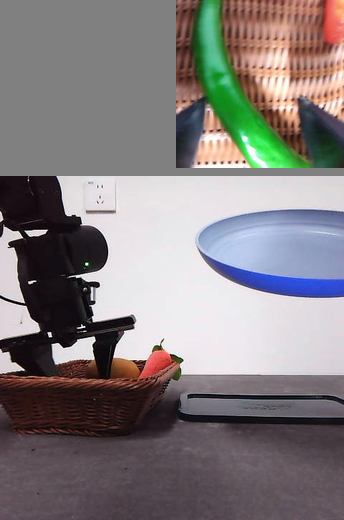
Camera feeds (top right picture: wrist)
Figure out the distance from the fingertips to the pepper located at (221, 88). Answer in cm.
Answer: 2.1 centimeters
